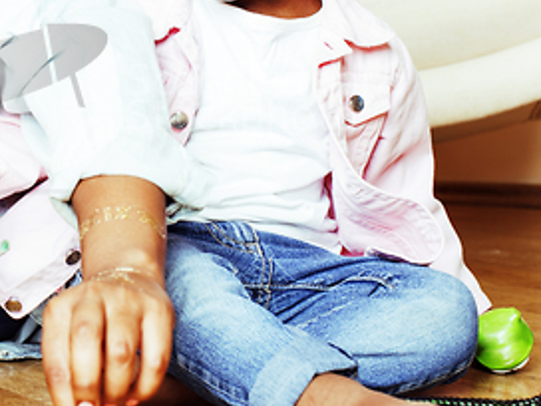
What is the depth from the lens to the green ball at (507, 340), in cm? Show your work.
Opposite edges: (504, 307), (504, 373)
Actual size across the view ≈ 6.6 cm
Apparent size = 373 - 307 = 66 px
Focal length ≈ 1090 px
Depth = focal length * actual size / apparent size = 1090 * 6.6 / 66 = 109.0 cm
